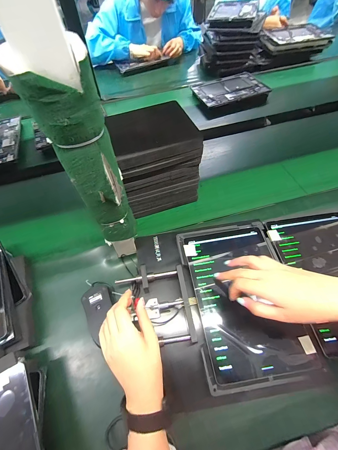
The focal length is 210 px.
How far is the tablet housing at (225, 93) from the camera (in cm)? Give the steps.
Edges: (197, 106), (270, 88)
Real size ≈ 28.9 cm
Size in the image = sqrt((270 - 197)^2 + (106 - 88)^2) = 75 px
Distance = focal length * real size / size in the image = 210 * 28.9 / 75 = 80.9 cm
